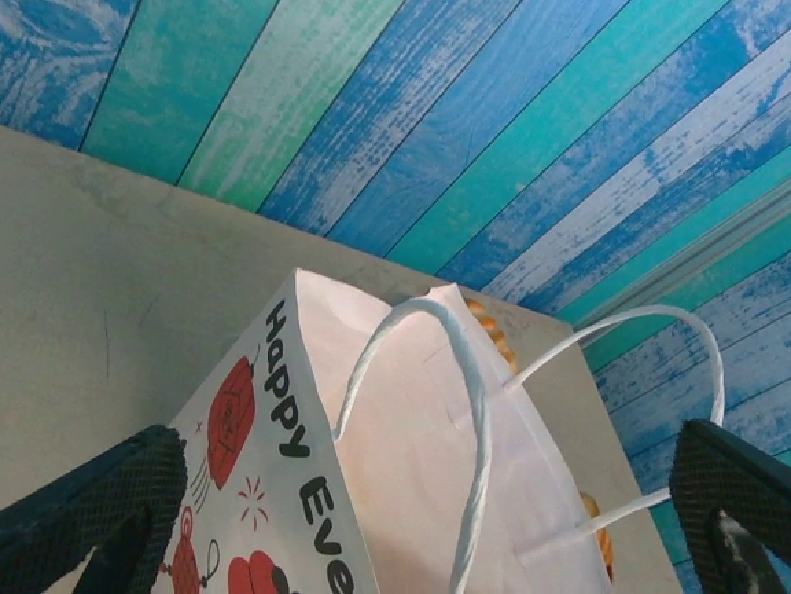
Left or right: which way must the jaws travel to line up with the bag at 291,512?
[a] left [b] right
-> a
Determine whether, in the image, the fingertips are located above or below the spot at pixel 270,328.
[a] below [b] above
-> a
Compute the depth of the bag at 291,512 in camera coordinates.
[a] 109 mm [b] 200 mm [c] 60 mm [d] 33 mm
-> b
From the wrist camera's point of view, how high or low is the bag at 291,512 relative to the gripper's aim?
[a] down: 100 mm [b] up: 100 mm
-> a
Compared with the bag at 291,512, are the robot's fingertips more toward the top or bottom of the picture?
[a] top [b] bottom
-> a
